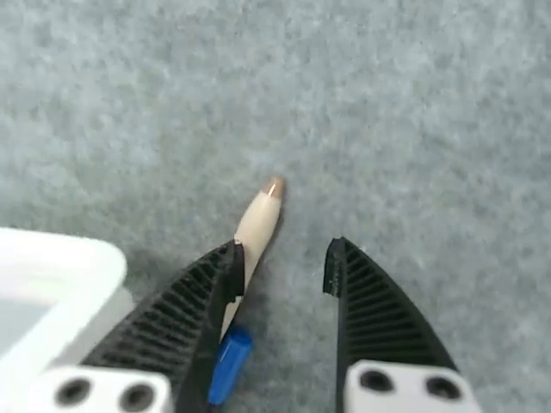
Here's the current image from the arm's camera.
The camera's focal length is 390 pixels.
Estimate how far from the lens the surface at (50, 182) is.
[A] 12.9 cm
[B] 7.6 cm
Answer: A
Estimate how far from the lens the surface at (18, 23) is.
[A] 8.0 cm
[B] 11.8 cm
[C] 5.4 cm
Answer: B
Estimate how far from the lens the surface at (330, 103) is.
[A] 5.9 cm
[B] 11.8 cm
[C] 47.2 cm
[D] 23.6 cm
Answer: B
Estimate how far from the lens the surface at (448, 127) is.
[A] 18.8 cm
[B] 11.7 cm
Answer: B
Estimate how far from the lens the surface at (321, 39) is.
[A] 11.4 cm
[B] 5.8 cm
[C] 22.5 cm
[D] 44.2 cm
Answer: A
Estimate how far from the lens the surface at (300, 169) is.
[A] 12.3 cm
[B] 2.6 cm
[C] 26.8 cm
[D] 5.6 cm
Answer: A
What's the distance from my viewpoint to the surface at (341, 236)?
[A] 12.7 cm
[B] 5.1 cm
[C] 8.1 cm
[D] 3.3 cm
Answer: A
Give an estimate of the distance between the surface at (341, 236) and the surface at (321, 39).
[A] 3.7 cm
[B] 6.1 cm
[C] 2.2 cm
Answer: B
